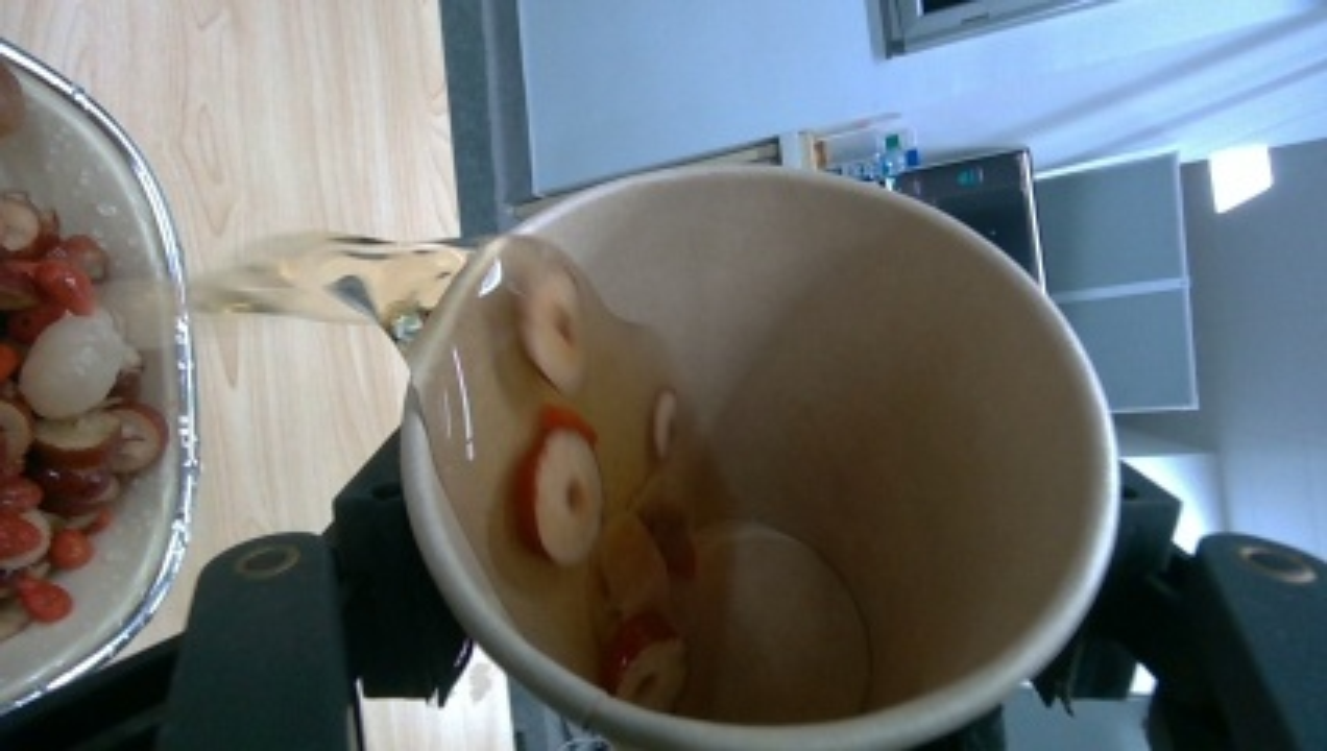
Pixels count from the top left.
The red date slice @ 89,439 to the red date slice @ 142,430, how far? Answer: 1.5 centimetres
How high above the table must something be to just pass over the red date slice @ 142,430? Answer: 12.8 centimetres
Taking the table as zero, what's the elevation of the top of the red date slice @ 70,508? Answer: 12.6 centimetres
